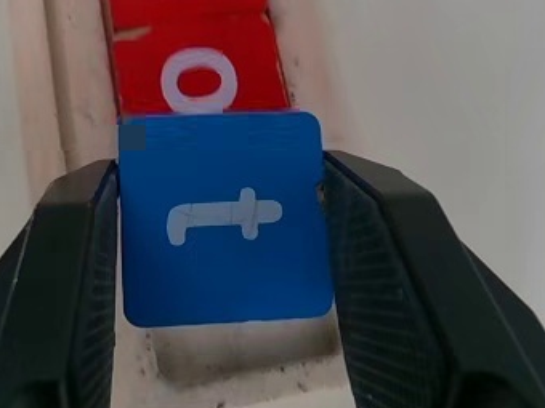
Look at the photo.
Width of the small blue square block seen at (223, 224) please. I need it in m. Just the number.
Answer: 0.029
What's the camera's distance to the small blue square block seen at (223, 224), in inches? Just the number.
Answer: 3.7
